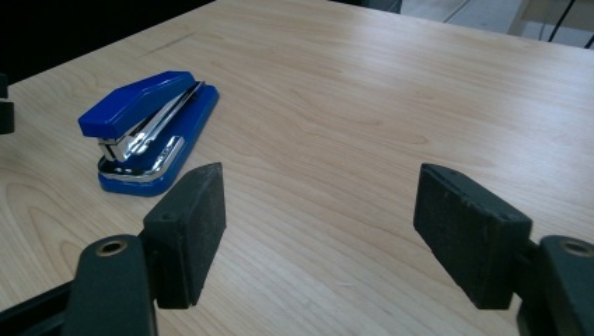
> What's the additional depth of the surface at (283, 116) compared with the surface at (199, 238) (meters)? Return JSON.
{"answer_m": 0.202}
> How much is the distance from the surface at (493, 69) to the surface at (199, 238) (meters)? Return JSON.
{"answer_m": 0.358}
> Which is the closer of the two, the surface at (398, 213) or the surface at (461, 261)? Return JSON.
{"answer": "surface at (461, 261)"}
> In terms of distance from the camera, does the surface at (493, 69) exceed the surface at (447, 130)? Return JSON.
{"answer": true}
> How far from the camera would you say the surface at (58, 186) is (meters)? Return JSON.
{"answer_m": 0.232}
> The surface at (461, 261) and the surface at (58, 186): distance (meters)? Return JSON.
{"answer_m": 0.273}
